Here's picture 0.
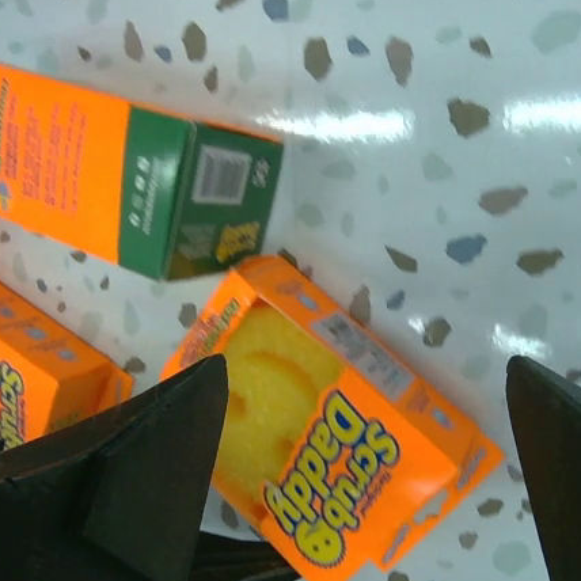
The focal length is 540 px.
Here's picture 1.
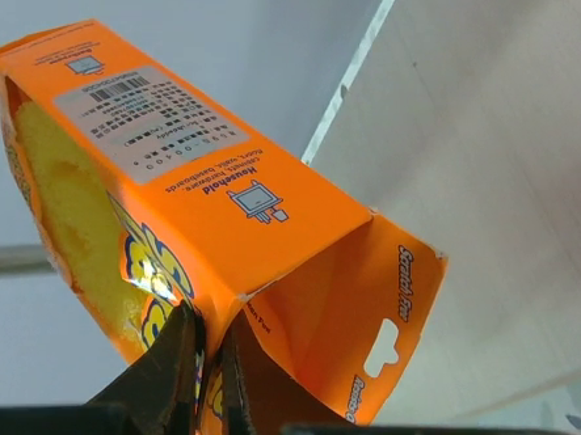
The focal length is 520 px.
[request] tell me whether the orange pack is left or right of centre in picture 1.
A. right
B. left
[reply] B
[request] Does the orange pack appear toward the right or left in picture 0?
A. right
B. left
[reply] A
